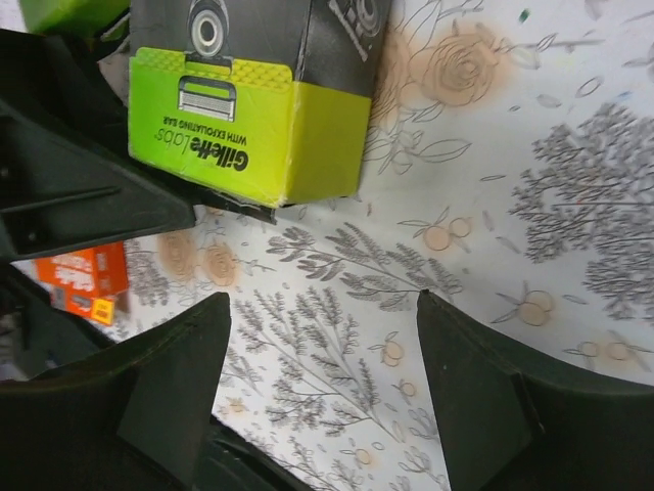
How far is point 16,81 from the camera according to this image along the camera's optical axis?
170mm

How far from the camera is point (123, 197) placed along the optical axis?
0.183 m

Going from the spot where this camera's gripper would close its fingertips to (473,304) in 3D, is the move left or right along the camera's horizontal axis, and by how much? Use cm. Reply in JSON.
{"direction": "right", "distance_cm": 6.3}

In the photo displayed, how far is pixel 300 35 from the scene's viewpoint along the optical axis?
0.421ft

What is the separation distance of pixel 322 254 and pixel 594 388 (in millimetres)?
151

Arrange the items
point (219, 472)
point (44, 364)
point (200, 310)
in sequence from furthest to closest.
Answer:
point (44, 364) → point (219, 472) → point (200, 310)

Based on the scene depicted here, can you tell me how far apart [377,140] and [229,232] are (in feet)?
0.357

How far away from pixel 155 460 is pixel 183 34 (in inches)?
5.95

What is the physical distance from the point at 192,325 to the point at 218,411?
20.2 centimetres

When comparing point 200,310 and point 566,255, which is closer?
point 200,310

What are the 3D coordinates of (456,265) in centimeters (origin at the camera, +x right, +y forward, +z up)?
(5.5, 17.0, -0.7)

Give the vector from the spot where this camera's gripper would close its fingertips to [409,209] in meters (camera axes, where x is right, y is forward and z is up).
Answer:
(0.037, 0.027, 0.037)

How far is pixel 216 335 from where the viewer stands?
0.130 metres

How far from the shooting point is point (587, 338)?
14.9 cm

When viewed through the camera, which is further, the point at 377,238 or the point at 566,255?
the point at 377,238

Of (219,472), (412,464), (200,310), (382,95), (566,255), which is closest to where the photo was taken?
(200,310)

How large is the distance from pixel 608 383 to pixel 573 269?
0.292 ft

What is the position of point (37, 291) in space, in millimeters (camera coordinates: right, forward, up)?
(-307, 420, -43)

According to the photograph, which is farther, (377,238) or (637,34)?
(377,238)

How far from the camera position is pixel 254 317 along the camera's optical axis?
0.797 ft

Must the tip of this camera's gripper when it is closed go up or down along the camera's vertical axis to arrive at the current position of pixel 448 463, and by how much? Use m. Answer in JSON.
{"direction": "down", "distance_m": 0.042}

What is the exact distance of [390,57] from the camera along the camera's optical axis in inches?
6.60

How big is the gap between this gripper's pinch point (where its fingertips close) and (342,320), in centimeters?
6.2

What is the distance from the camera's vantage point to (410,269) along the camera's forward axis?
18.2 centimetres

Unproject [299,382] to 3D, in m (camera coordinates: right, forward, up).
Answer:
(-0.016, 0.233, -0.077)

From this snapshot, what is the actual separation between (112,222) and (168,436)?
128 mm

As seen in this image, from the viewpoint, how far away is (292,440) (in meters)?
0.247
